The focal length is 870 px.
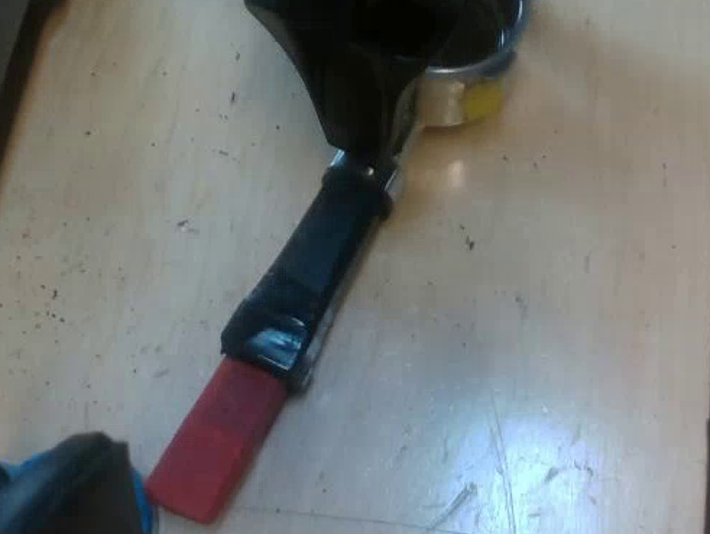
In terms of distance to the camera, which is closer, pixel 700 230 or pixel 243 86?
pixel 700 230

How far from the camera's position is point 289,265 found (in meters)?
0.276

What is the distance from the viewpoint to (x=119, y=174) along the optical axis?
323mm

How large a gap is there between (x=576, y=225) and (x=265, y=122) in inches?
4.65

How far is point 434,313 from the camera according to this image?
0.953ft

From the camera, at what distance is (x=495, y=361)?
0.282m

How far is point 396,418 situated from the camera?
0.916ft

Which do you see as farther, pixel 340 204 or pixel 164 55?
pixel 164 55

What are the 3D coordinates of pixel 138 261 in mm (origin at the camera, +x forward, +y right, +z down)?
(310, -75, -2)

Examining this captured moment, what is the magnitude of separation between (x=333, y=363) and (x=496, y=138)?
0.327 ft

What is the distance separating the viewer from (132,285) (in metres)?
0.307

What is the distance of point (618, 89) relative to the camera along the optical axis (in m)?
0.313

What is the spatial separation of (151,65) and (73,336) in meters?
0.108

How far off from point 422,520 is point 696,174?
14.8 centimetres

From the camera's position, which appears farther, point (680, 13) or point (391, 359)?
point (680, 13)

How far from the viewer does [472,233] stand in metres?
0.300

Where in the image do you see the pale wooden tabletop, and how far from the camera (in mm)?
[567,349], 281 mm

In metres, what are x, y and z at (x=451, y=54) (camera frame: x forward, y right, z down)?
(0.302, 0.033, -0.073)
